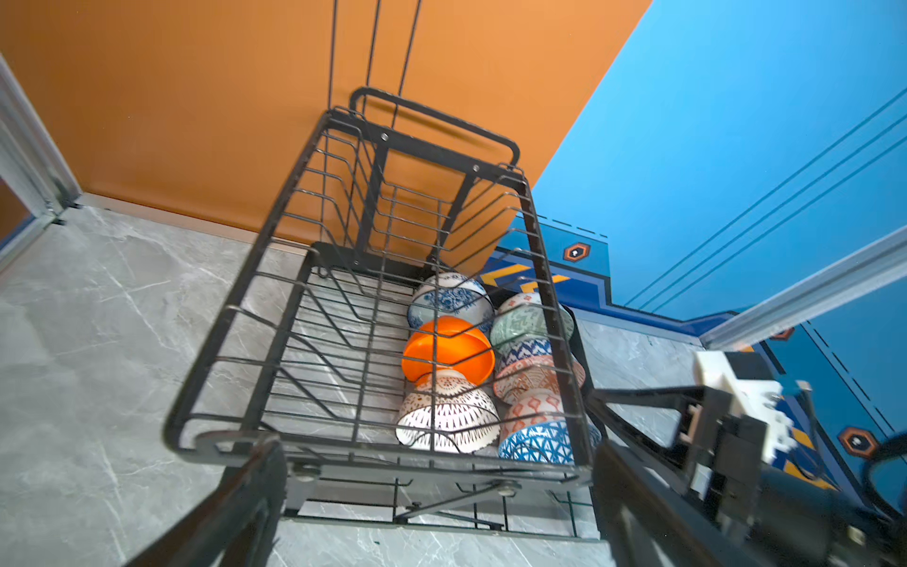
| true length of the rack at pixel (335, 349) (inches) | 14.7 |
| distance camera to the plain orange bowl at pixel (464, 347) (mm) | 381 |
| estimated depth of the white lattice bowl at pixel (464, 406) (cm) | 31.1 |
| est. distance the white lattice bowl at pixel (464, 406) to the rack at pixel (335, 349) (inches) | 7.8 |
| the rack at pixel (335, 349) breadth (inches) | 8.5 |
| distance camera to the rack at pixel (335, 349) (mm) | 421 |
